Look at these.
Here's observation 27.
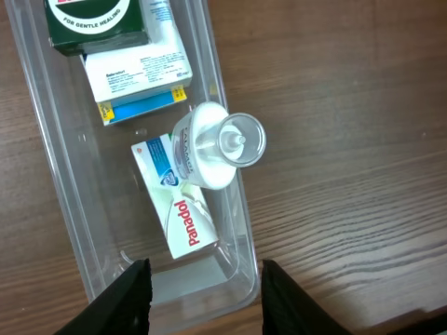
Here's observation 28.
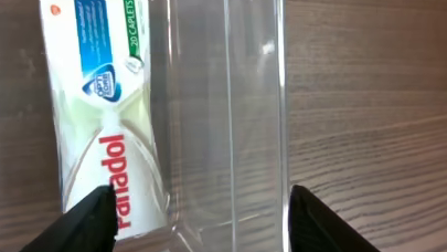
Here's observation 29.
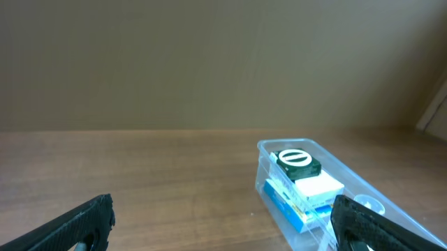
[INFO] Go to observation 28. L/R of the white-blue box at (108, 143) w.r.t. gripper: Left
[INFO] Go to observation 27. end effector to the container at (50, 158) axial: 12cm
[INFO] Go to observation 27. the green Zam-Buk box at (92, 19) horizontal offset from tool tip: Left by 8cm
